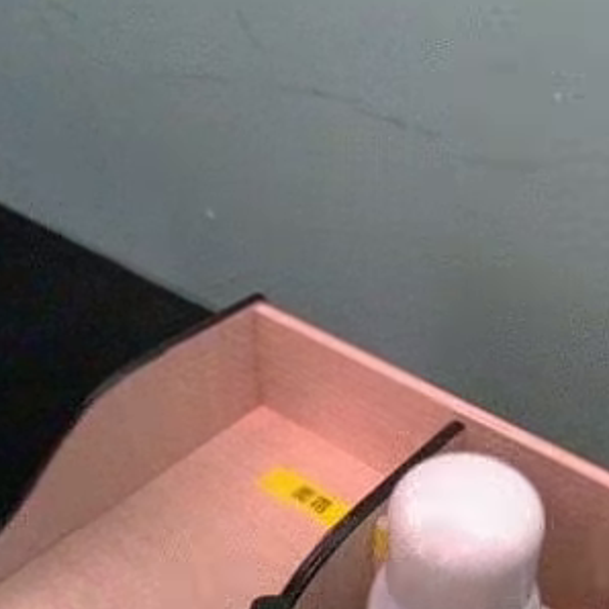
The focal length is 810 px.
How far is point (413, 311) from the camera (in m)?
0.461
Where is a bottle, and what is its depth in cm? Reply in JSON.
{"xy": [454, 591], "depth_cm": 17.3}
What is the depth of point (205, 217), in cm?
53.9
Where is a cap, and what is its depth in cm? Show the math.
Pixel: (464, 509)
Edges: (391, 538), (540, 547)
Apparent size = √((540 - 391)² + (547 - 538)²) = 149 px
Actual size ≈ 3.3 cm
Distance = focal length × actual size / apparent size = 810 × 3.3 / 149 = 17.9 cm
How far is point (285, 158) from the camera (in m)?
0.466
